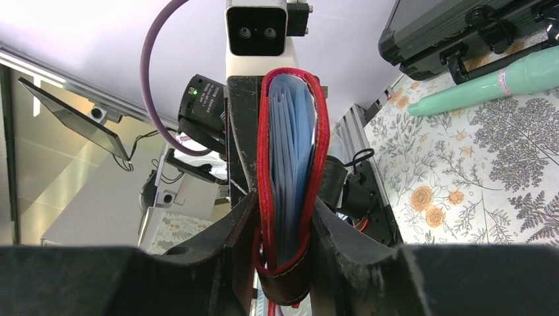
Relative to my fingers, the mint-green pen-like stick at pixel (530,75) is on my right.
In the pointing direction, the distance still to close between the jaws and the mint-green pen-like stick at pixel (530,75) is 191mm.
